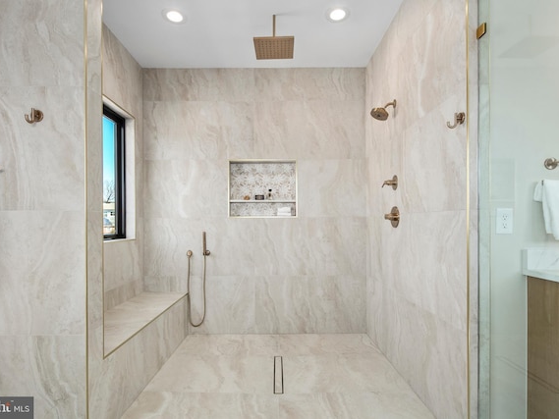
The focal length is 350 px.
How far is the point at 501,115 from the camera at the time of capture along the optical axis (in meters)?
1.40

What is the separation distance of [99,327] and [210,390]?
2.92 feet

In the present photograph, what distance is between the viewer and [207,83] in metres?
3.33

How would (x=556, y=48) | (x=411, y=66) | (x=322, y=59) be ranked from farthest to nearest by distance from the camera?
(x=322, y=59) → (x=411, y=66) → (x=556, y=48)

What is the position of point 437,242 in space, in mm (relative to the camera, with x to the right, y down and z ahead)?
(851, 180, 1871)

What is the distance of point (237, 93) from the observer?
3.32 meters

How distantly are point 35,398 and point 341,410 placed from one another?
1.59 meters

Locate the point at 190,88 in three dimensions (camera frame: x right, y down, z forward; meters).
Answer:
(-0.85, -1.15, 3.32)

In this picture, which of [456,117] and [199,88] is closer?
[456,117]

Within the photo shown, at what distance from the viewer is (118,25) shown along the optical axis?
103 inches

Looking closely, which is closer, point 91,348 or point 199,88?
point 91,348

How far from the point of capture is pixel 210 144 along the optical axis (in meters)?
3.31

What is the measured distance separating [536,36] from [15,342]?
8.37 feet

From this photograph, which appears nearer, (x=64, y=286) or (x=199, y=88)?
(x=64, y=286)

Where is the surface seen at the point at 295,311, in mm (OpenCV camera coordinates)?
(149, 971, 3305)

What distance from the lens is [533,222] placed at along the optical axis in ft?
4.13

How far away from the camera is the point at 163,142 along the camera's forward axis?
3.31 m

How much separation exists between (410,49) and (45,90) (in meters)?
2.09

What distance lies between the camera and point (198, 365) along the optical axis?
8.69 feet

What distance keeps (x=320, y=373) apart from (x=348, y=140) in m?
2.05

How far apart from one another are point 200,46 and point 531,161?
259 centimetres

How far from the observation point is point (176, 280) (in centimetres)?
331

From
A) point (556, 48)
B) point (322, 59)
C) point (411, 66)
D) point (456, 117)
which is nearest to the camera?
point (556, 48)
